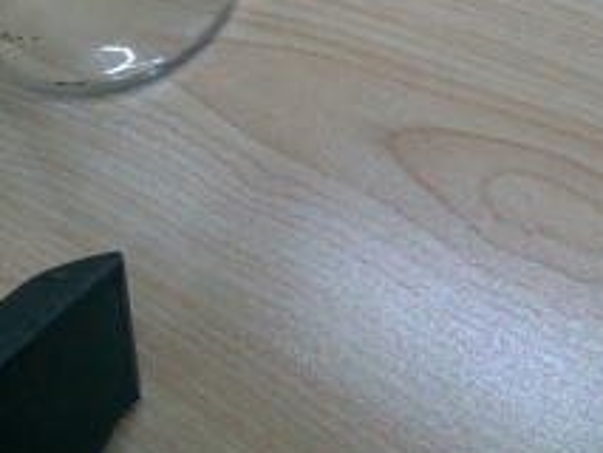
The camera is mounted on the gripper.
Question: Less than 20 cm between the lens and the surface at [533, 284]?
Answer: yes

Question: How far from the camera would you say the surface at [377, 261] is?
Answer: 10.5 cm

Question: Does the camera see the surface at [15, 278] from a shorter distance than the surface at [75, 451]?
Answer: no

Question: How far would I have to move to get from the surface at [533, 284] to the surface at [75, 451] in a straight line?
Answer: 7.2 cm

Question: How far back from the lens is the surface at [242, 293]?
Answer: 10.6 cm

Question: From the camera, how far is the surface at [312, 185]?
Answer: 11.3 cm

